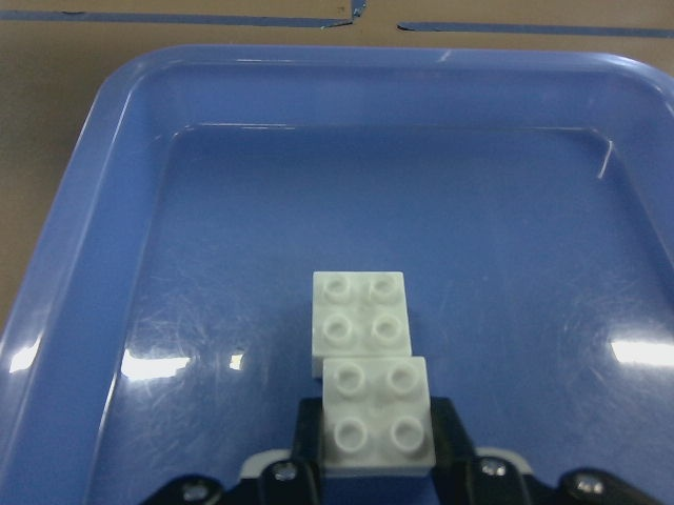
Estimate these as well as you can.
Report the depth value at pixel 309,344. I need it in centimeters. Somewhere near 17.9 cm.
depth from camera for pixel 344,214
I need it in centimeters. It's 21.4 cm away.
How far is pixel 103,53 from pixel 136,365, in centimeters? roughly 19.6 cm
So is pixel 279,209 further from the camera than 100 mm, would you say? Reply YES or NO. YES
